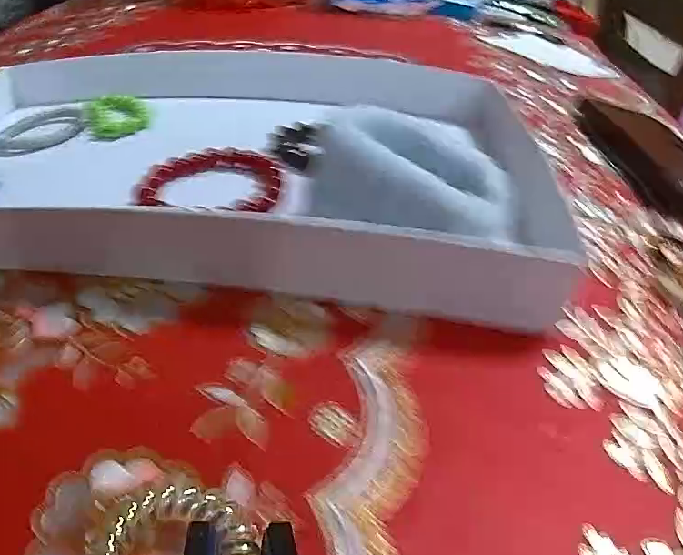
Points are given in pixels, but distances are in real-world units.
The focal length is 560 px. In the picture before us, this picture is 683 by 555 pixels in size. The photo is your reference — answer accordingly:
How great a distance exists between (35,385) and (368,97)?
0.901 ft

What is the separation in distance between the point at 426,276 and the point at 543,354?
0.051 meters

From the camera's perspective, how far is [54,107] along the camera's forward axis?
0.351m

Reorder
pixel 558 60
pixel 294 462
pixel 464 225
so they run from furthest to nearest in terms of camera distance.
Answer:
1. pixel 558 60
2. pixel 464 225
3. pixel 294 462

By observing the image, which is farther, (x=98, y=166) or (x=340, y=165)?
(x=98, y=166)

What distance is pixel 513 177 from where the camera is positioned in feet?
0.905

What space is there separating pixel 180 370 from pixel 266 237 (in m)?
0.051

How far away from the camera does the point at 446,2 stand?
0.728m

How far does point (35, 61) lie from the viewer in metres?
0.489

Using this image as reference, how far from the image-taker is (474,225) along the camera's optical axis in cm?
17.8

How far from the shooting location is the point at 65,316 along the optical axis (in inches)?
7.10

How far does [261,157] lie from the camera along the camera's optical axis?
0.856ft

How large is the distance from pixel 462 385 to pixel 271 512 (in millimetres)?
74

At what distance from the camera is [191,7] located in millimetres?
690

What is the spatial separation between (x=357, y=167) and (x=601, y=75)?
22.23 inches

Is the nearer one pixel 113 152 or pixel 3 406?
pixel 3 406

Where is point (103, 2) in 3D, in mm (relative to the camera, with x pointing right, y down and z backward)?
(-348, -466, -775)

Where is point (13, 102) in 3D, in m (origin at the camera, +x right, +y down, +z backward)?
(-0.232, -0.144, -0.354)

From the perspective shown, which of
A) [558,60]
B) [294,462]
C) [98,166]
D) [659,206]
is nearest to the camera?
[294,462]

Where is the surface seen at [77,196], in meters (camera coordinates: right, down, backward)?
(-0.122, -0.043, -0.245)

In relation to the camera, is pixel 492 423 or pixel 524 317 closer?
pixel 492 423

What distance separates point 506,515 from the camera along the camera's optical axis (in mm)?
136

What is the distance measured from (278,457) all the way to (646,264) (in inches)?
8.30
